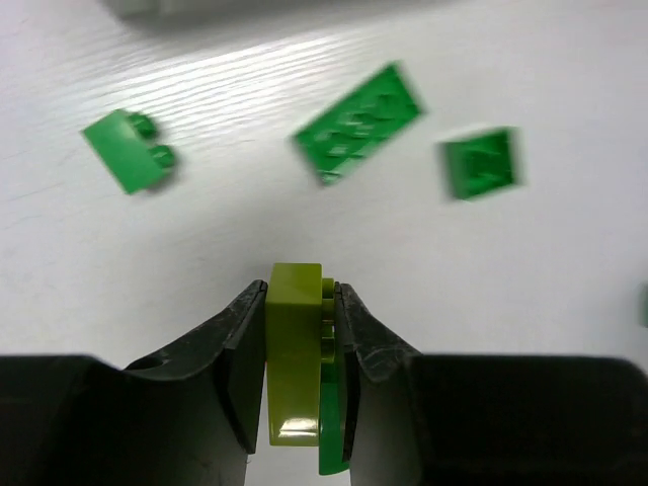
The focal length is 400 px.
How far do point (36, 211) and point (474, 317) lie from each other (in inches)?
9.97

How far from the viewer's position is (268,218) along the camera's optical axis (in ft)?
0.703

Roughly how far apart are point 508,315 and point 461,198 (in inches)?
3.63

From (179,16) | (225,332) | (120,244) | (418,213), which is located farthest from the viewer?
(418,213)

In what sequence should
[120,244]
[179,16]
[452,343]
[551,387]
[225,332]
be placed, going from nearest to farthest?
[551,387]
[225,332]
[179,16]
[120,244]
[452,343]

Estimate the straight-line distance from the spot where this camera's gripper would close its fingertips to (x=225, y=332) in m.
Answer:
0.058

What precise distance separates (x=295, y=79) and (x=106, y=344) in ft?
0.568

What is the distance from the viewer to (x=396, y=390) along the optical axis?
42 mm

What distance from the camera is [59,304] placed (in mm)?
206

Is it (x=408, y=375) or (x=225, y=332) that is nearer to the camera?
(x=408, y=375)

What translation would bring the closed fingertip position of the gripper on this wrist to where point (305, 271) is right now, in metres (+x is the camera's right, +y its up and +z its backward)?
(0.001, 0.008, 0.003)

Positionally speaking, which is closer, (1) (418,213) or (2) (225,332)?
(2) (225,332)

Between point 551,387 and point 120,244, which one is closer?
point 551,387

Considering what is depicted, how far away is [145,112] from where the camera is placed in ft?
0.622

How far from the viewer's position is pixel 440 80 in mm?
212

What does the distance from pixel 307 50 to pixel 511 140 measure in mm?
116

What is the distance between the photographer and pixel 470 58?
0.212 meters

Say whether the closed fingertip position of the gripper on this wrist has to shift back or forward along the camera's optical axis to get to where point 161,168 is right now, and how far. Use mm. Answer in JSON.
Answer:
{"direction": "forward", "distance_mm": 21}

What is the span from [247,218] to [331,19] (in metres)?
0.108

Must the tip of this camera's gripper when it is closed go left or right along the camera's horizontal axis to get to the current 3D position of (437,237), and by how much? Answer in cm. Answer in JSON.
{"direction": "right", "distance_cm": 7.7}

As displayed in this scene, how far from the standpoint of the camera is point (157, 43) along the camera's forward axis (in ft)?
0.606

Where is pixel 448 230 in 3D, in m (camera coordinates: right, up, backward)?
(0.078, 0.010, -0.235)

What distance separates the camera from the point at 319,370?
13.9cm

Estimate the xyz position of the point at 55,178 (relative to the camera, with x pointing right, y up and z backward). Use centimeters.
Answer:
(-12.7, 3.3, -19.1)

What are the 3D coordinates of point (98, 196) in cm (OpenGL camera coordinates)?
(-10.8, 2.5, -19.7)

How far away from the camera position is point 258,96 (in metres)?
0.198

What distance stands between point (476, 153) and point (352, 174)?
0.066 metres
